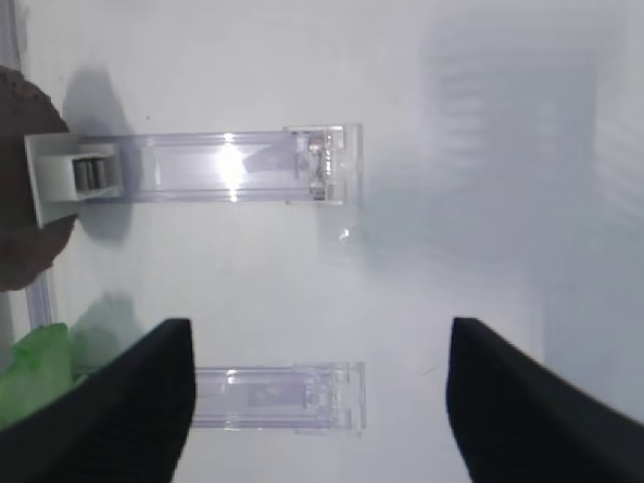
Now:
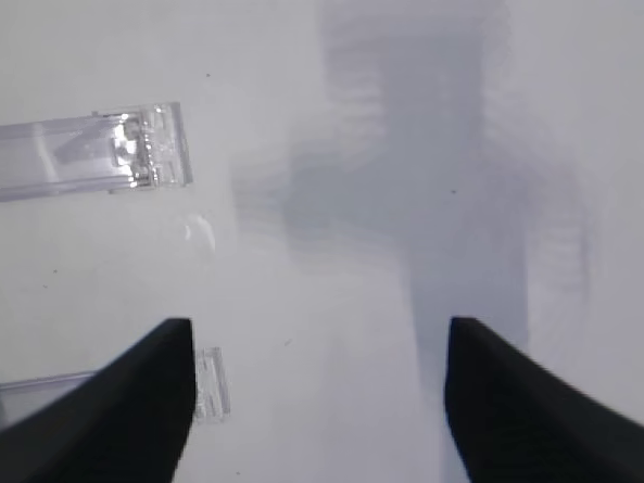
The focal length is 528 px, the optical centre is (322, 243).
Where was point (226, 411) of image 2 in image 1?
[363, 427]
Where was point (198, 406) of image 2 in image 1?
[336, 417]
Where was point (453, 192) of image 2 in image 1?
[630, 237]
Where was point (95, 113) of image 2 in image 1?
[285, 128]
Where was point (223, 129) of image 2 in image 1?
[400, 153]
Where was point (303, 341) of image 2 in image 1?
hidden
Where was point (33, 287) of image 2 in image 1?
[205, 282]
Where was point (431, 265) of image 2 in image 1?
[595, 310]
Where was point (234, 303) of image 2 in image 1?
[385, 322]
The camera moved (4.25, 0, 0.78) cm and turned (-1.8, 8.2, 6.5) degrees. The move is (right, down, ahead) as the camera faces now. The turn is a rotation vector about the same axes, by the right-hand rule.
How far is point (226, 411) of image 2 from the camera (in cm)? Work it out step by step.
Same point in image 1: (363, 427)
Lens distortion: small
With the camera's turn undone = (363, 427) rotated by (1.8, -8.2, -6.5) degrees = (307, 407)
Shift in x = 307 - 226 = 81 px
Pixels from centre = 307 - 322 = -15 px
Depth = (focal length * move right - pixels from centre * move ahead) / shift = (528 * 4.25 - (-15) * 0.78) / 81 = (2244 - (-11.7)) / 81 = 2255.7 / 81 = 27.8 cm
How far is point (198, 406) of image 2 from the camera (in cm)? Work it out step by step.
Same point in image 1: (336, 417)
Lens distortion: small
With the camera's turn undone = (336, 417) rotated by (1.8, -8.2, -6.5) degrees = (279, 401)
Shift in x = 279 - 198 = 81 px
Pixels from centre = 279 - 322 = -43 px
Depth = (focal length * move right - pixels from centre * move ahead) / shift = (528 * 4.25 - (-43) * 0.78) / 81 = (2244 - (-33.54)) / 81 = 2277.54 / 81 = 28.1 cm
